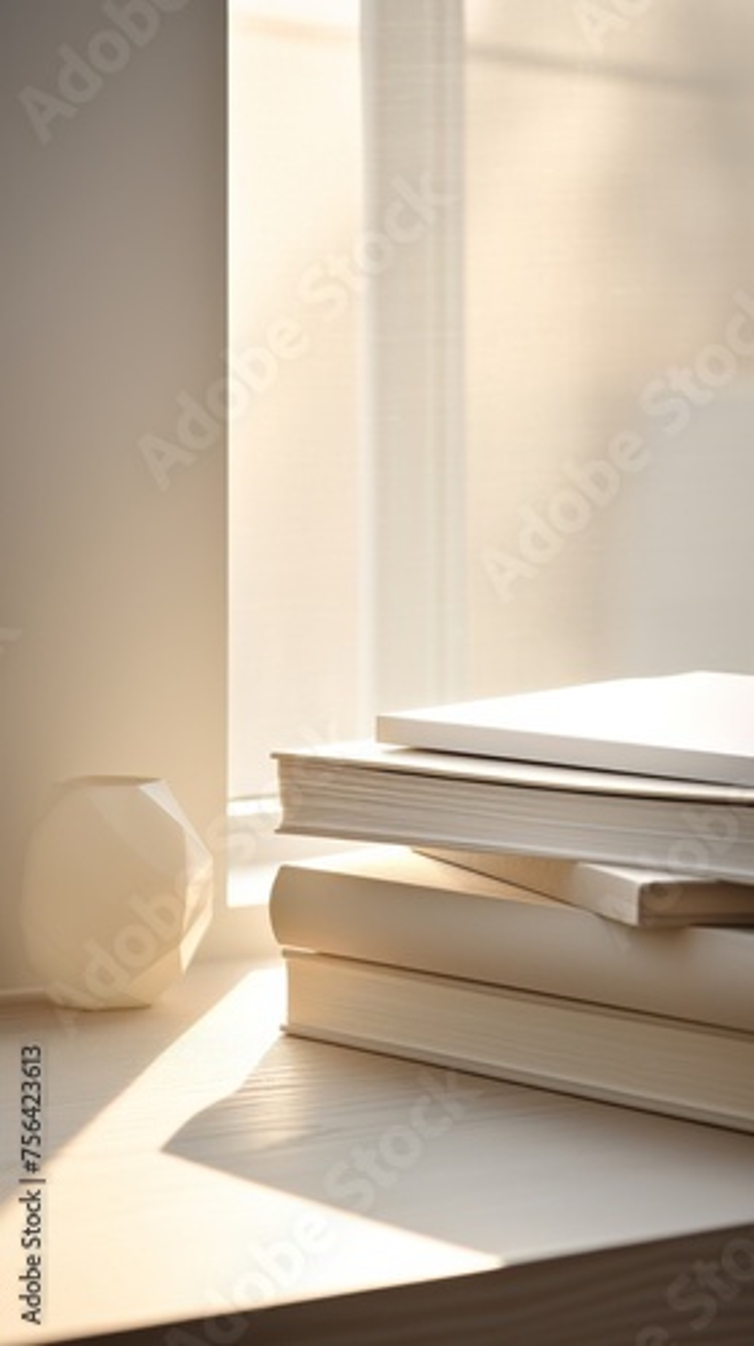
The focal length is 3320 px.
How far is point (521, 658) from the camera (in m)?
1.810
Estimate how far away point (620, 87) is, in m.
1.818
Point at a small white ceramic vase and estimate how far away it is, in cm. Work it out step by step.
Location: (114, 892)
Edges: (103, 1008), (125, 776)
Apparent span = √((125 - 103)² + (1008 - 776)²) = 233 px
Real span ≈ 11.0 cm
Depth = focal length × real span / apparent span = 3320 × 11.0 / 233 = 156.7 cm
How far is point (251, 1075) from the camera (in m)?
1.488
